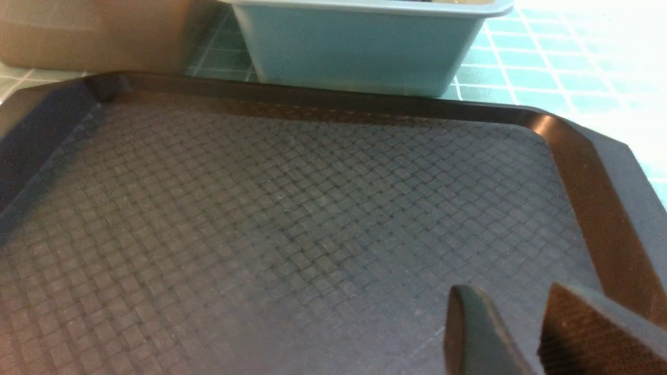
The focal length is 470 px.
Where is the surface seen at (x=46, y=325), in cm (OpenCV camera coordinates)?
(-15.3, 6.7, 24.4)

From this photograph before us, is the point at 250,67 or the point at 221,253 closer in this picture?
the point at 221,253

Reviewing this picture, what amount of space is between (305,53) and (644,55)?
0.37 meters

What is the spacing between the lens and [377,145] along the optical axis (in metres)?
0.36

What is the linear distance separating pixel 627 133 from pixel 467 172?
15.5 cm

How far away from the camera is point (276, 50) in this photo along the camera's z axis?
386 millimetres

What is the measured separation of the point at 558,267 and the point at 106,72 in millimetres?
377

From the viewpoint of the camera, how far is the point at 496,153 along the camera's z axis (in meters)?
0.36

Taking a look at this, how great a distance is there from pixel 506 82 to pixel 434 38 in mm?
120

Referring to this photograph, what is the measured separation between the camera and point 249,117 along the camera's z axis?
384 millimetres

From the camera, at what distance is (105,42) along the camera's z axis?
1.302ft

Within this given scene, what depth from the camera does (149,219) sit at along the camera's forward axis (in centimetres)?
30.0

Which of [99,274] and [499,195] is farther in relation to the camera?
[499,195]

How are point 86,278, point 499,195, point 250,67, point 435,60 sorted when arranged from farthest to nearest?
point 250,67, point 435,60, point 499,195, point 86,278

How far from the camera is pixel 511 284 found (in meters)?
0.27

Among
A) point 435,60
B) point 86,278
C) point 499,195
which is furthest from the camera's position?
point 435,60

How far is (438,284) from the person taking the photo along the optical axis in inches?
10.69

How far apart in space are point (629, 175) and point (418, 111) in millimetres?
161

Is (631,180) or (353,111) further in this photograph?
(353,111)

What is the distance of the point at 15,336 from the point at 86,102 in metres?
0.21

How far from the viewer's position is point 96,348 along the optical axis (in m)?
0.24

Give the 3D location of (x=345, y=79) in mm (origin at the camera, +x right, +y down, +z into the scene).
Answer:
(2, -101, 410)

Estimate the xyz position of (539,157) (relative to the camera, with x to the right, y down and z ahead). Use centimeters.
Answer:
(15.0, -2.9, 36.1)
